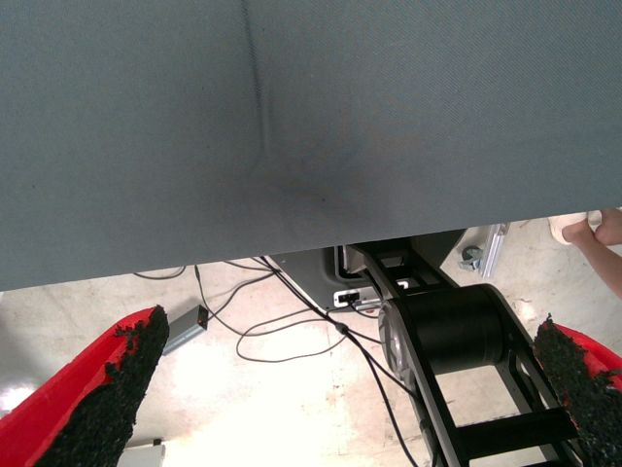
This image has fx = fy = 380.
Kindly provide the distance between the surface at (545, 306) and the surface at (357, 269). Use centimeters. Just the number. 113.4
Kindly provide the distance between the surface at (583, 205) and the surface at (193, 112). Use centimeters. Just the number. 26.8
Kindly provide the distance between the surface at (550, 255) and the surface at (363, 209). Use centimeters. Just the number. 146.9
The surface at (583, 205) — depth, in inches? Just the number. 10.6
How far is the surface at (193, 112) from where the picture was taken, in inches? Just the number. 7.6
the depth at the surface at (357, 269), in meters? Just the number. 0.917
